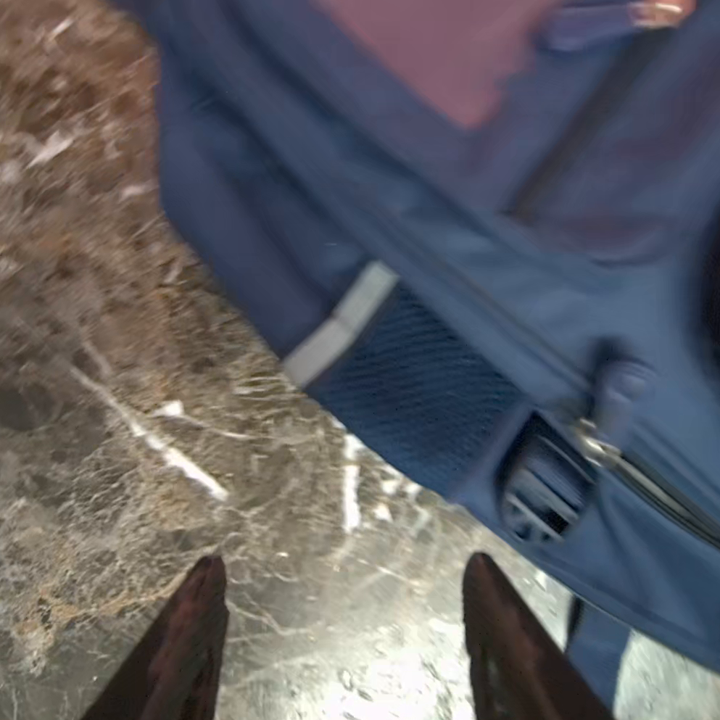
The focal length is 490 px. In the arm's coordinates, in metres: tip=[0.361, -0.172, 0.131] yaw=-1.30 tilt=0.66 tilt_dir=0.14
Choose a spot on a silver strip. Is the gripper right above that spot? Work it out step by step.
Silver strip: pixel (332, 339)
Where the gripper would land: (316, 484)
Gap right in the picture ≈ 0.003 m
Gap up in the picture ≈ 0.053 m
Picture right, in the arm's axes = (cos(yaw), sin(yaw)) = (cos(-1.30), sin(-1.30)) = (0.267, -0.964)
Picture up, in the arm's axes = (-sin(yaw), cos(yaw)) = (0.964, 0.267)
Move = gap right × picture right + gap up × picture up = 0.003 × (0.267, -0.964) + 0.053 × (0.964, 0.267) = (0.052, 0.011) m
Goal = tip + move = (0.361, -0.172) + (0.052, 0.011) = (0.413, -0.161) m
Distance to move = √(0.052² + 0.011²) = 0.053 m
Lined up (within 0.02 m)? 0.053 ≥ 0.02, so no
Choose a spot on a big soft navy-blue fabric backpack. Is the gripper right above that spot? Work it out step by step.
Big soft navy-blue fabric backpack: pixel (612, 200)
Where the gripper would land: (316, 484)
Gap right in the picture ≈ 0.085 m
Gap up in the picture ≈ 0.089 m
Picture right, in the arm's axes = (cos(yaw), sin(yaw)) = (cos(-1.30), sin(-1.30)) = (0.267, -0.964)
Picture up, in the arm's axes = (-sin(yaw), cos(yaw)) = (0.964, 0.267)
Move = gap right × picture right + gap up × picture up = 0.085 × (0.267, -0.964) + 0.089 × (0.964, 0.267) = (0.108, -0.058) m
Goal = tip + move = (0.361, -0.172) + (0.108, -0.058) = (0.469, -0.230) m
Distance to move = √(0.108² + (-0.058)²) = 0.123 m
Lined up (within 0.02 m)? 0.123 ≥ 0.02, so no
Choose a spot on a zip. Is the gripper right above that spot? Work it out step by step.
Zip: pixel (646, 46)
Where the gripper would land: (316, 484)
Gap right in the picture ≈ 0.099 m
Gap up in the picture ≈ 0.136 m
Picture right, in the arm's axes = (cos(yaw), sin(yaw)) = (cos(-1.30), sin(-1.30)) = (0.267, -0.964)
Picture up, in the arm's axes = (-sin(yaw), cos(yaw)) = (0.964, 0.267)
Move = gap right × picture right + gap up × picture up = 0.099 × (0.267, -0.964) + 0.136 × (0.964, 0.267) = (0.158, -0.059) m
Goal = tip + move = (0.361, -0.172) + (0.158, -0.059) = (0.519, -0.231) m
Distance to move = √(0.158² + (-0.059)²) = 0.169 m
Lined up (within 0.02 m)? 0.169 ≥ 0.02, so no
